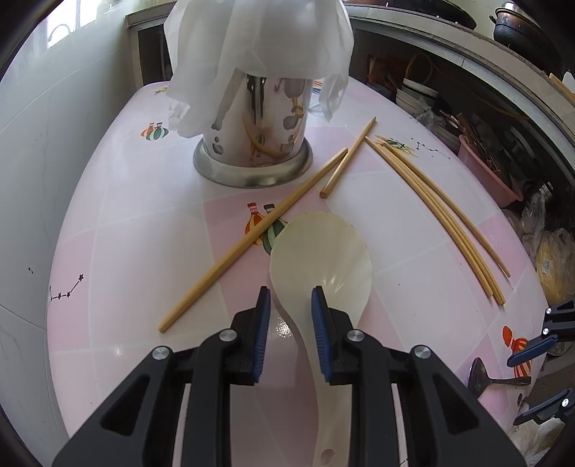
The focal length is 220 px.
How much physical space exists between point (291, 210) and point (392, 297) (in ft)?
0.328

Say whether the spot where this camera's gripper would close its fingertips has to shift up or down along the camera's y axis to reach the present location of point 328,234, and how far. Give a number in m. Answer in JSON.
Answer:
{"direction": "up", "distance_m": 0.040}

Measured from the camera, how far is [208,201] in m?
0.166

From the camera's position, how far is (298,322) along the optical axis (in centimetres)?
12.0

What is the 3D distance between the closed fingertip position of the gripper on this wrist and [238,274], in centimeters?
3.5

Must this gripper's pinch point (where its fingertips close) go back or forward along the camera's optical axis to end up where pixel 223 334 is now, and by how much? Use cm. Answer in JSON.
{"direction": "back", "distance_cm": 5.3}

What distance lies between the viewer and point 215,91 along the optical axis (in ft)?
0.304

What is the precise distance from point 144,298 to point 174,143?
0.176m

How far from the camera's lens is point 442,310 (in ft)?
0.449

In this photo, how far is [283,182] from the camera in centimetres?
18.5

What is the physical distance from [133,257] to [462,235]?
0.296 m

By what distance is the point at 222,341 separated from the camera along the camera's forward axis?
74 millimetres

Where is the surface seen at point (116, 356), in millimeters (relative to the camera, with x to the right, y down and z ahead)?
(-105, 69, 91)

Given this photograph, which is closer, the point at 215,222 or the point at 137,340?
the point at 137,340

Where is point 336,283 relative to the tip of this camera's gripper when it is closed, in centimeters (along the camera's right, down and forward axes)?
(3.0, -0.9, 0.3)

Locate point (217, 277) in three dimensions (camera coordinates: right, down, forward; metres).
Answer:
(-0.044, 0.022, 0.132)

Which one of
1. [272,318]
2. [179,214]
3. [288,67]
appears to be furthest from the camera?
[179,214]

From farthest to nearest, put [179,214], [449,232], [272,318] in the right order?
[449,232] > [179,214] > [272,318]

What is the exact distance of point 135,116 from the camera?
0.810ft

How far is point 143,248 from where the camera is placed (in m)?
0.134

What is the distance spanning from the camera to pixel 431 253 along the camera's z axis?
0.166 meters

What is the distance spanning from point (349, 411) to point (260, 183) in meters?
0.177

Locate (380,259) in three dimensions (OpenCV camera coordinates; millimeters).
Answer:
(69, 13, 156)

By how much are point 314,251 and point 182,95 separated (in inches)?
4.91

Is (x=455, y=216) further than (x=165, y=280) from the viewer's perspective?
Yes

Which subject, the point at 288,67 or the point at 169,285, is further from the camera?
the point at 169,285

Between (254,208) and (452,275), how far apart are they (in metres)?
0.180
